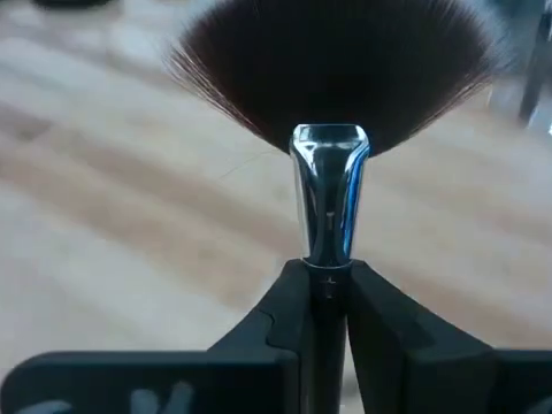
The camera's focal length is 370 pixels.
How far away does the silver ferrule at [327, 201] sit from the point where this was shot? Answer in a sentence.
In this image, the depth of the silver ferrule at [327, 201] is roughly 3.5 in.
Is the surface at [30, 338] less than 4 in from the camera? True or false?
False.
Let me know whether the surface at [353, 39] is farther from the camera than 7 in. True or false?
False.
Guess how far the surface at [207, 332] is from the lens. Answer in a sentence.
The distance between the lens and the surface at [207, 332] is 9.3 in.
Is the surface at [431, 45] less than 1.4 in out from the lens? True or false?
False.
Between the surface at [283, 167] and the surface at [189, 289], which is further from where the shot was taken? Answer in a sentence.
Ranking the surface at [189, 289] and the surface at [283, 167] by depth, the farther comes out as the surface at [283, 167].
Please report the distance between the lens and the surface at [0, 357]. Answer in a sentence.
Seen from the camera, the surface at [0, 357] lies at a depth of 9.0 in.
